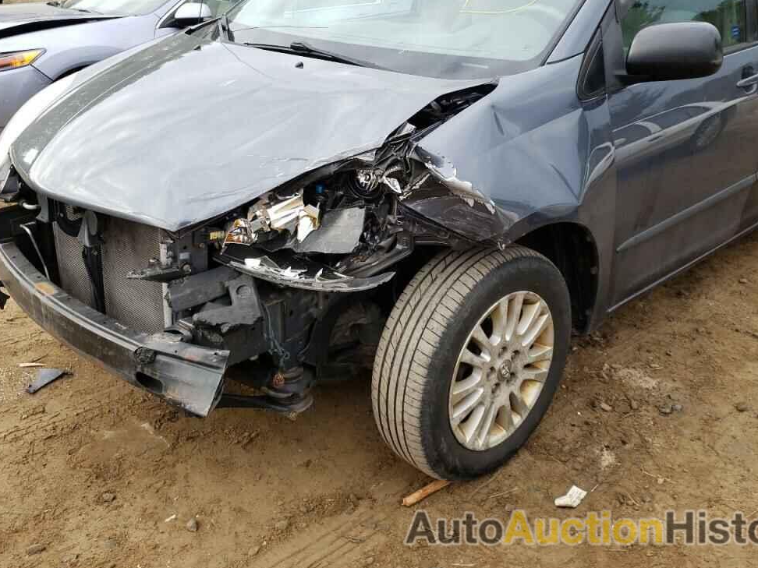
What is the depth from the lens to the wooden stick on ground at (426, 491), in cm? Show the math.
Edges: (402, 505), (446, 480)
Real size parallel to the image plane ≈ 17.1 cm
Size in the image = √((446 - 402)² + (505 - 480)²) = 51 px
Focal length ≈ 770 px
Depth = focal length · real size / size in the image = 770 · 17.1 / 51 = 258.2 cm
